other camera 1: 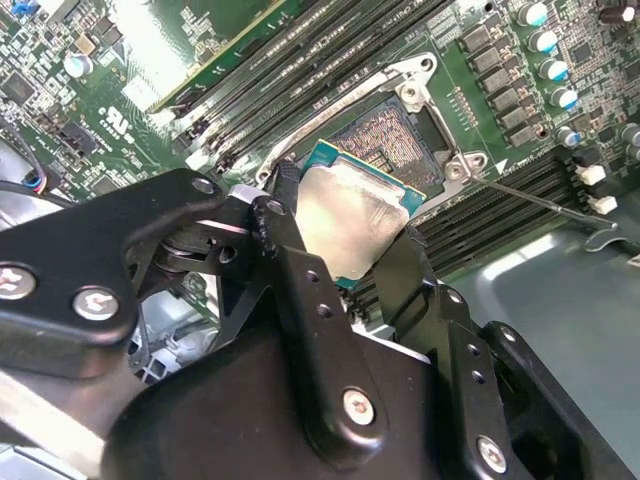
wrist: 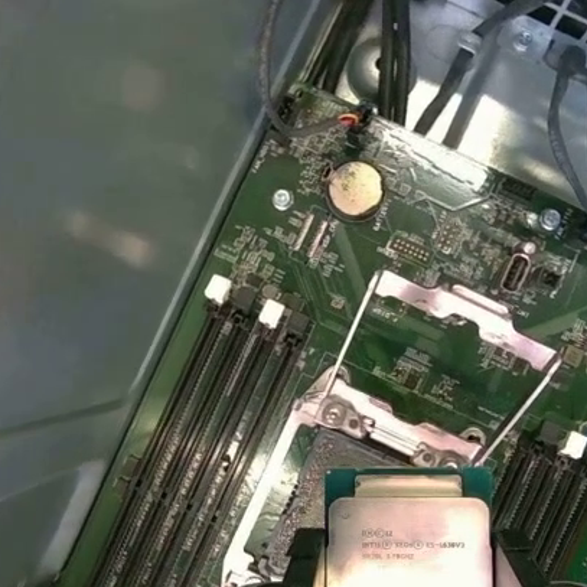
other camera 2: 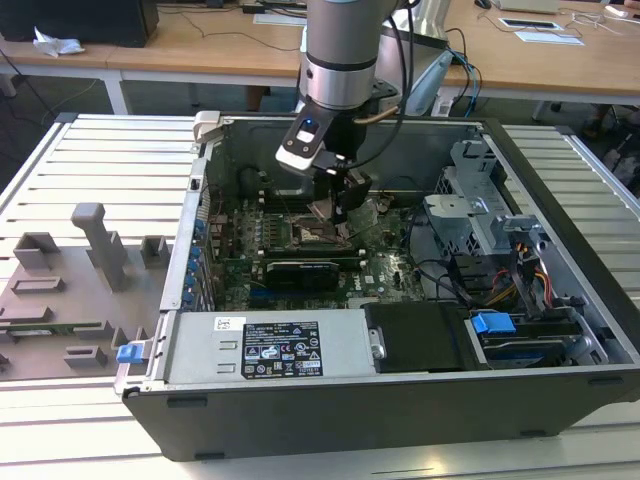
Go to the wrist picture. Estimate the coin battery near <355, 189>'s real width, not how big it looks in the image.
~2.2 cm

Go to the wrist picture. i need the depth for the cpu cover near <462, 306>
~21.3 cm

